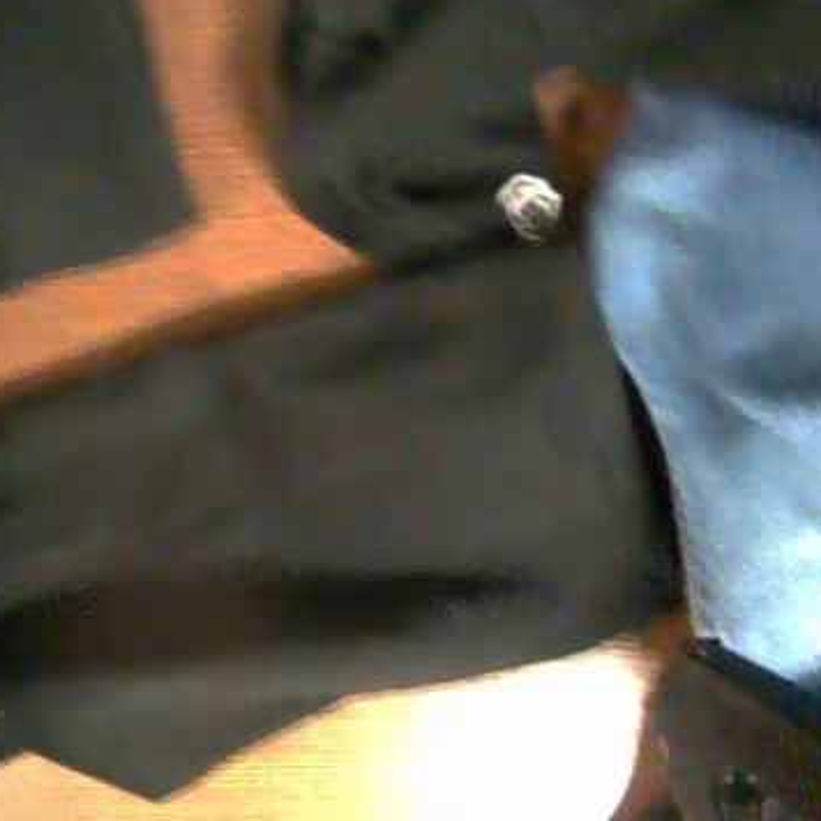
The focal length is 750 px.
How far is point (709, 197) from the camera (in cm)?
20.2
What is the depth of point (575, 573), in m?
0.259
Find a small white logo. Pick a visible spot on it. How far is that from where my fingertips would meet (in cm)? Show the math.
Where the fingertips would meet: at (310, 678), depth ≈ 9.5 cm
Small white logo: at (531, 199), depth ≈ 23.1 cm
Forward = object depth - fingertip depth = 23.1 - 9.5 = 13.6 cm
Right of the fingertips ≈ 6.8 cm
Down from the fingertips ≈ -9.8 cm
Total distance = sqrt(forward^2 + right^2 + down^2) = sqrt(13.6^2 + 6.8^2 + (-9.8)^2) = 18.1 cm
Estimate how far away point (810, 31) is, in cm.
17.6
